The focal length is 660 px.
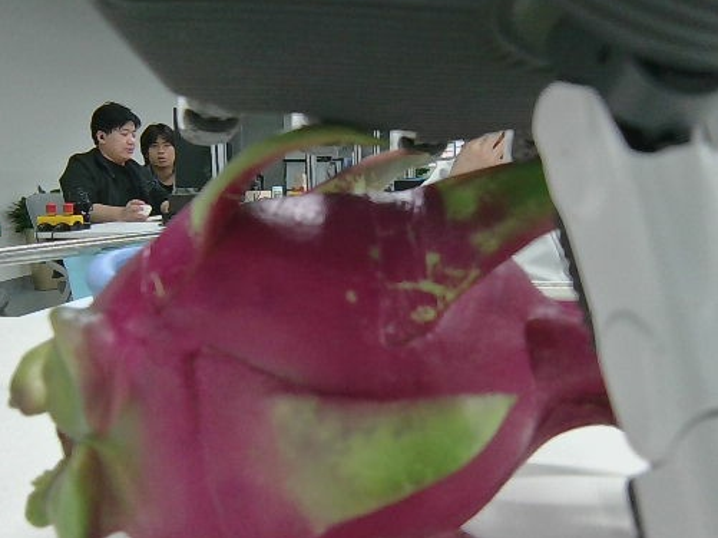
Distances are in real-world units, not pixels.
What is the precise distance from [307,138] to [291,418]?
2.17 inches

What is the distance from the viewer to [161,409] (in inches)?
5.43

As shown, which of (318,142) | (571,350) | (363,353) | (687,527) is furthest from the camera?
(571,350)

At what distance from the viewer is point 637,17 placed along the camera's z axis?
65mm

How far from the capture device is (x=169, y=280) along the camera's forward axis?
14.5cm

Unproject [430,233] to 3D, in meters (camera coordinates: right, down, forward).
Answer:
(0.016, -0.008, 0.150)

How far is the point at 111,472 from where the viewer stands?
143 millimetres

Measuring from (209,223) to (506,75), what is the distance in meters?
0.080

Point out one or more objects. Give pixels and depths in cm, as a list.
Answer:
- fruit (327, 395): 13.2 cm

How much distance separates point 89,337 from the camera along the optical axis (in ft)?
0.469

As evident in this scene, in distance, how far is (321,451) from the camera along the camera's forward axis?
5.04 inches

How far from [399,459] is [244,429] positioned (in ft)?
0.105

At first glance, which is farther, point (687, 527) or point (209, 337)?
point (209, 337)

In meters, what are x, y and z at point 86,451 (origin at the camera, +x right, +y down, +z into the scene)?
(-0.060, 0.040, 0.144)

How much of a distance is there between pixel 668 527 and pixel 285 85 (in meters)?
0.072

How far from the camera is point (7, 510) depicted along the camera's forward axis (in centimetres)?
21.4

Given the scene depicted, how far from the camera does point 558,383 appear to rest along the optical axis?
16.1 centimetres

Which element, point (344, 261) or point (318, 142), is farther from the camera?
point (344, 261)
